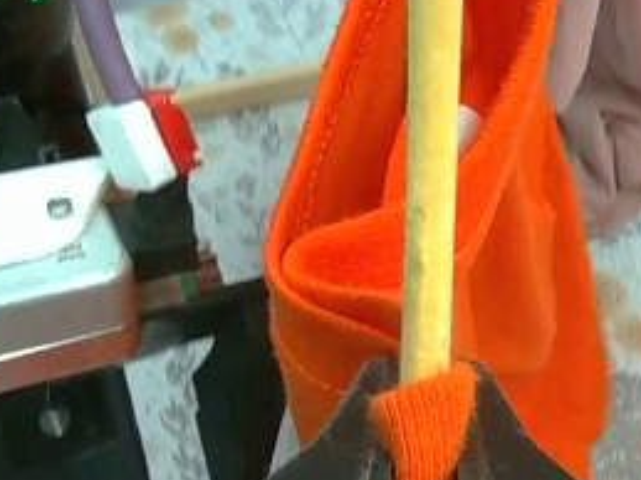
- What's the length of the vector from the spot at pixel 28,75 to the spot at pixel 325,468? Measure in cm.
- The distance is about 20.3 cm.
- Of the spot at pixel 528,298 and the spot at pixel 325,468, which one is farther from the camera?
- That would be the spot at pixel 528,298.
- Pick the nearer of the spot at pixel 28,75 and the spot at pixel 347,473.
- The closer one is the spot at pixel 347,473.
